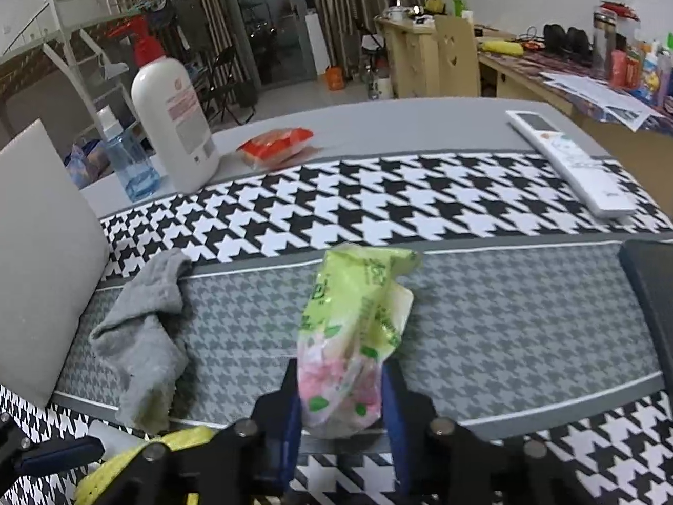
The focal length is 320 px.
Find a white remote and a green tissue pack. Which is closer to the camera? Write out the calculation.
White remote: pixel (571, 161), depth: about 20.4 cm
Green tissue pack: pixel (355, 333), depth: about 10.6 cm
Comparison: 10.6 < 20.4
Closer to the camera: green tissue pack
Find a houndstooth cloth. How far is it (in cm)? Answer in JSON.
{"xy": [471, 205], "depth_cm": 21.1}
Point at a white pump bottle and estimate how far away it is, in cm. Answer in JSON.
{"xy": [174, 118], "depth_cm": 23.2}
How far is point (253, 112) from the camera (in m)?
2.73
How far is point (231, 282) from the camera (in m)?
0.20
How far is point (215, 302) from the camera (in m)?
0.19
